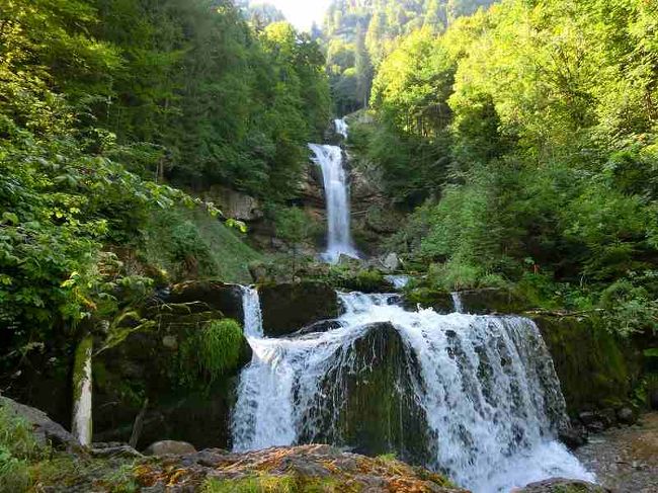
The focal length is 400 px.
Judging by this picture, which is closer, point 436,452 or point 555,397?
point 436,452

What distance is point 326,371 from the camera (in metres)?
6.25

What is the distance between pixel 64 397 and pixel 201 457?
3425 mm

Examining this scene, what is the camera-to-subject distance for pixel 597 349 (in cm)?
858

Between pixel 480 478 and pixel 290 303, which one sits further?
pixel 290 303

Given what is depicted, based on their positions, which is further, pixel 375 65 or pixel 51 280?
pixel 375 65

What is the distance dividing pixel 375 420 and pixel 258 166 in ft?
53.2

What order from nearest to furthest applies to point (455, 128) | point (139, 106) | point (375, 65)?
1. point (139, 106)
2. point (455, 128)
3. point (375, 65)

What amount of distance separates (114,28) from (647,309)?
1594cm

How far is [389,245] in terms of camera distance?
21203mm

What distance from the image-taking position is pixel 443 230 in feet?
56.0

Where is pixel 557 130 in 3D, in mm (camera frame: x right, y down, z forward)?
(8641, -4407, 15016)

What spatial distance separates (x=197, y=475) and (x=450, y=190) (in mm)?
18099

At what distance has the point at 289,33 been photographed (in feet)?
114

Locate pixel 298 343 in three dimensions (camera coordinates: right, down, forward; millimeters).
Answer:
(-535, 1685, 6879)

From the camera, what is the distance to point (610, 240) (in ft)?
33.9

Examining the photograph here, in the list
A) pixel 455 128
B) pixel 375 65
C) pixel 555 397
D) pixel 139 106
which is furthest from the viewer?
pixel 375 65

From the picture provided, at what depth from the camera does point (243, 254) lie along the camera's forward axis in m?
17.4

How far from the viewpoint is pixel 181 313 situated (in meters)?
7.16

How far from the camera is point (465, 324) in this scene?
7648 millimetres

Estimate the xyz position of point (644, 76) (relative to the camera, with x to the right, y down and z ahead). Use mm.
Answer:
(9769, -5269, 12289)

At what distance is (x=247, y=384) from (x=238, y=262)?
10375 millimetres

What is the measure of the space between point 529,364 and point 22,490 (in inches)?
317
